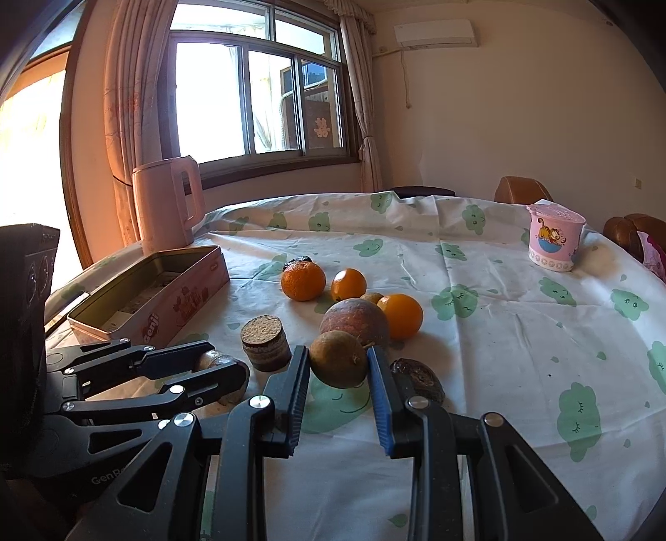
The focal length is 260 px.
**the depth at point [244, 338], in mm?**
174

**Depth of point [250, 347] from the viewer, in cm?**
17.0

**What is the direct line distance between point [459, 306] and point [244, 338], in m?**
0.193

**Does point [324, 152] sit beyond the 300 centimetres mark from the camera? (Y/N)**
N

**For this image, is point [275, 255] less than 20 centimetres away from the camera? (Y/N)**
N

